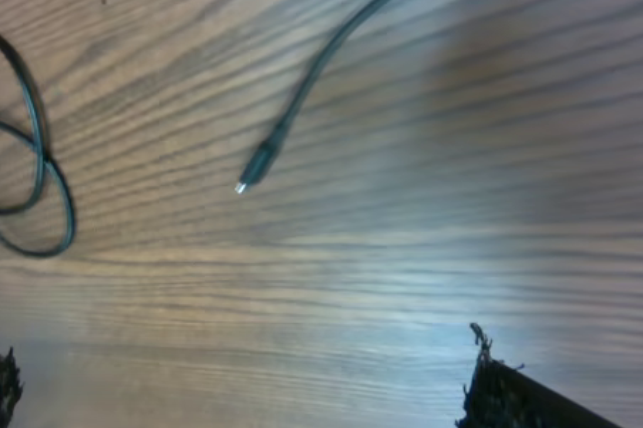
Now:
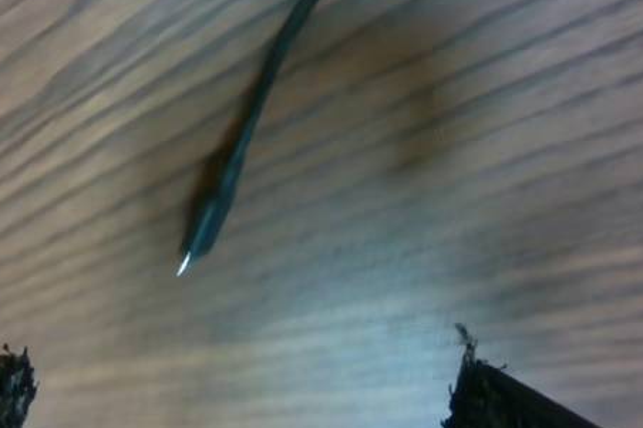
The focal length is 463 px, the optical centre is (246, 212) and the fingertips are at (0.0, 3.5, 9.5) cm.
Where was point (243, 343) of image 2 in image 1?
[272, 248]
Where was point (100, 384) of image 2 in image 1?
[173, 260]
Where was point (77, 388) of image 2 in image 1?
[157, 261]
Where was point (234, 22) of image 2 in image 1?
[294, 40]
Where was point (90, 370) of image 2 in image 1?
[168, 249]
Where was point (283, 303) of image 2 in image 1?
[302, 225]
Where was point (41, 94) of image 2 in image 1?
[168, 66]
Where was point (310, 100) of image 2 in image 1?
[337, 95]
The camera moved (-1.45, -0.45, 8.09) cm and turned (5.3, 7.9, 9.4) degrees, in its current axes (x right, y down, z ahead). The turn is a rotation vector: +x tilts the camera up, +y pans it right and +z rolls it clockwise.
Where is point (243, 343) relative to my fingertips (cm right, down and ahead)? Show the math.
In image 1: (272, 248)
Lens distortion: small
Without the rotation = (272, 248) rotated by (-5.3, -7.9, -9.4) degrees = (217, 292)
Shift in y = 292 - 343 = -51 px
Pixels from centre = 292 - 212 = 80 px
Depth = (focal length * move down - pixels from centre * move ahead) / shift = (463 * (-0.45) - 80 * 8.09) / (-51) = (-208.35 - 647.2) / (-51) = -855.55 / (-51) = 16.8 cm
Right of the camera = (x - centre x) * depth / focal length = (243 - 246) * 16.8 / 463 = -0.1 cm
Down from the camera = (y - centre y) * depth / focal length = (343 - 212) * 16.8 / 463 = 4.8 cm
Offset = (right, down, depth) - fingertips = (-0.1, 4.8, 16.8) - (0.0, 3.5, 9.5) = (-0.1, 1.3, 7.3) cm
Is that point where the fingertips would close? no
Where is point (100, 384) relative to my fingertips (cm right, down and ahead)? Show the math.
In image 1: (173, 260)
Lens distortion: small
Without the rotation = (173, 260) rotated by (-5.3, -7.9, -9.4) degrees = (117, 323)
Shift in y = 323 - 384 = -61 px
Pixels from centre = 323 - 212 = 111 px
Depth = (focal length * move down - pixels from centre * move ahead) / shift = (463 * (-0.45) - 111 * 8.09) / (-61) = (-208.35 - 897.99) / (-61) = -1106.34 / (-61) = 18.1 cm
Right of the camera = (x - centre x) * depth / focal length = (100 - 246) * 18.1 / 463 = -5.7 cm
Down from the camera = (y - centre y) * depth / focal length = (384 - 212) * 18.1 / 463 = 6.7 cm
Offset = (right, down, depth) - fingertips = (-5.7, 6.7, 18.1) - (0.0, 3.5, 9.5) = (-5.7, 3.2, 8.6) cm
Is that point where the fingertips would close? no
